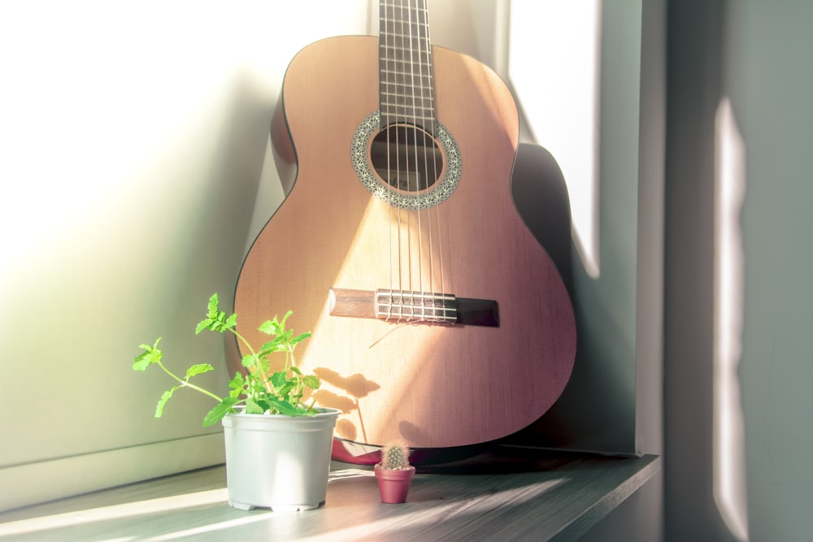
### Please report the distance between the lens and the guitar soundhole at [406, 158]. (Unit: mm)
1293

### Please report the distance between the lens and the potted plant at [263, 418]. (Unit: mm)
1002

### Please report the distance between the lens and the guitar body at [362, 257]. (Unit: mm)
1195

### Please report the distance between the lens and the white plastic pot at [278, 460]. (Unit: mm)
1002

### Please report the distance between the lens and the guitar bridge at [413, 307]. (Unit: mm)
1192

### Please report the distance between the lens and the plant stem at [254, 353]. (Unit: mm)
1078

